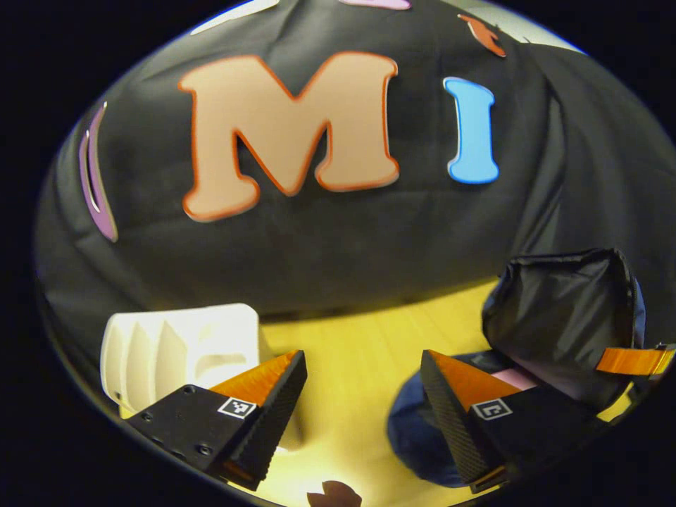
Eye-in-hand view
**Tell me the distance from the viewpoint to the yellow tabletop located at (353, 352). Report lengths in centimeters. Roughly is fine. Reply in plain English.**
The depth of the yellow tabletop located at (353, 352) is 42 centimeters.

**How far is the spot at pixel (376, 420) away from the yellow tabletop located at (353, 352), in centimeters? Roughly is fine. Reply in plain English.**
Taking depth into account, the spot at pixel (376, 420) and the yellow tabletop located at (353, 352) are 18 centimeters apart.

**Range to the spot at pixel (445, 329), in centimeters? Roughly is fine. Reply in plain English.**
The camera sees the spot at pixel (445, 329) at a depth of 45 centimeters.

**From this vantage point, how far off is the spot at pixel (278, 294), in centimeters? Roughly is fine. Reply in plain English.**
The spot at pixel (278, 294) sits 45 centimeters from the camera.

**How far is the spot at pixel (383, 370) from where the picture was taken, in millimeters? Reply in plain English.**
The camera is separated from the spot at pixel (383, 370) by 366 millimeters.

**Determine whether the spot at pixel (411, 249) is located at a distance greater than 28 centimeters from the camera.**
Yes.

